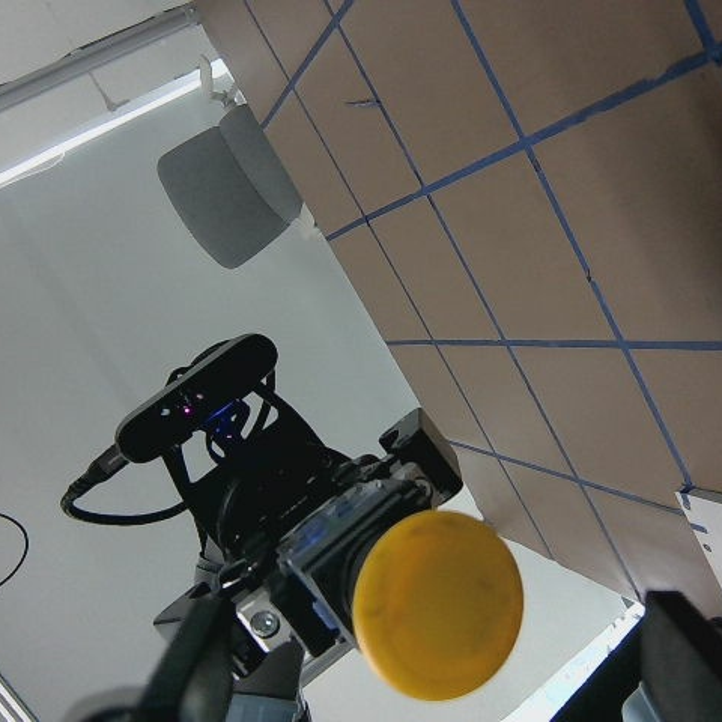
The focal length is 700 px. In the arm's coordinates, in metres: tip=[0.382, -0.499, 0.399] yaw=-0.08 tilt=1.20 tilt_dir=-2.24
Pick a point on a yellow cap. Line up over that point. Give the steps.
Yellow cap: pixel (439, 597)
Going straight down, the gripper lands at: (432, 613)
Offset right in the image ~ 0.000 m
Offset up in the image ~ 0.006 m
Image right, in the arm's axes = (cos(yaw), sin(yaw)) = (cos(-0.08), sin(-0.08)) = (0.997, -0.080)
Image up, in the arm's axes = (-sin(yaw), cos(yaw)) = (0.080, 0.997)
Move = offset right * image right + offset up * image up = 0.000 * (0.997, -0.080) + 0.006 * (0.080, 0.997) = (0.000, 0.006) m
Goal = tip + move = (0.382, -0.499) + (0.000, 0.006) = (0.382, -0.493) m
Length of the move = sqrt(0.000**2 + 0.006**2) = 0.006 m
Lined up before the move (within 0.02 m)? 0.006 < 0.02, so yes
